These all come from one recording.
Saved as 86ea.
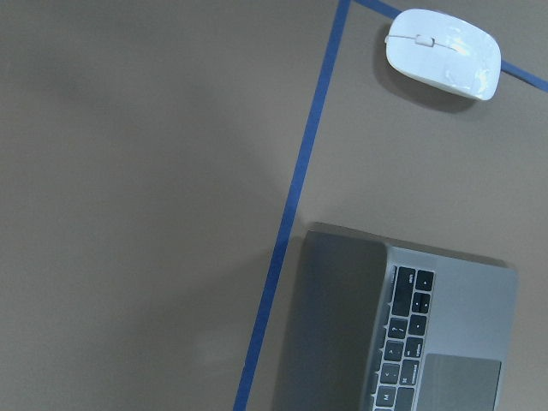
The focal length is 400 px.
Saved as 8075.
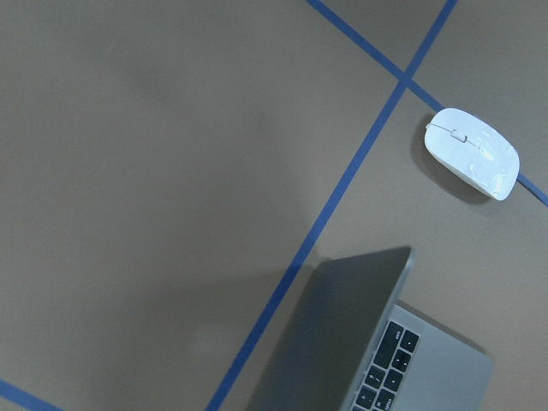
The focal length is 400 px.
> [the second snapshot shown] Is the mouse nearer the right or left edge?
Right
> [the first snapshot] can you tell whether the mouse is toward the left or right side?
Right
